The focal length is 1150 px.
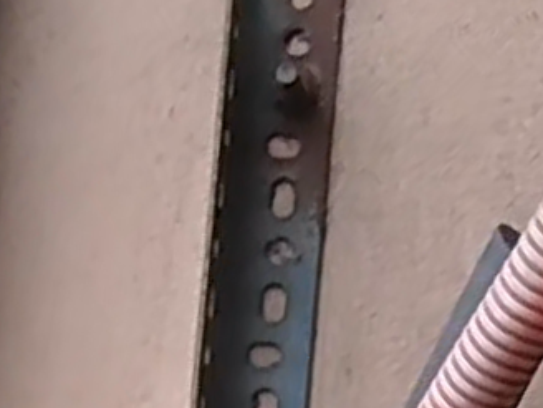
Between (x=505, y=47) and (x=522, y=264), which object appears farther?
(x=505, y=47)

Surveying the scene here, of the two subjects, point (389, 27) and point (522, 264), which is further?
point (389, 27)

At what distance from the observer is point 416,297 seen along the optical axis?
0.411 m

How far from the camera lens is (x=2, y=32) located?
1.451 ft

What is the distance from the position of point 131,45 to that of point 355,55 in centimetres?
8.4

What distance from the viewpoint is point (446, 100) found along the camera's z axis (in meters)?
0.418

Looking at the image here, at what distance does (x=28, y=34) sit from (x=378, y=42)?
0.132 metres

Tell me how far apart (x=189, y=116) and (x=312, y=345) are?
0.313ft

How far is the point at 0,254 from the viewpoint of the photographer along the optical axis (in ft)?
1.422

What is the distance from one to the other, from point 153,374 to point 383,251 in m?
0.095

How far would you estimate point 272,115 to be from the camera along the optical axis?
42.1 centimetres

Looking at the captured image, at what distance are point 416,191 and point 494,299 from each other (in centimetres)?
14.4

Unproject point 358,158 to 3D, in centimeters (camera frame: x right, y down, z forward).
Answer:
(3.1, -1.6, 41.7)

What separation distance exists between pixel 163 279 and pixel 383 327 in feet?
0.270

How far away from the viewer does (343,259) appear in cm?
41.6

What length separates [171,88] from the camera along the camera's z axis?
16.99 inches

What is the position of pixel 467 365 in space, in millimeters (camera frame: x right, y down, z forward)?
(48, 39, 280)

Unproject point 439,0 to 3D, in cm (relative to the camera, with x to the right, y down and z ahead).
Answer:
(6.0, -7.2, 41.9)

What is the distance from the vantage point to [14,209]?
0.436 meters

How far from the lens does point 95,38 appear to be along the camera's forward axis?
0.438 meters
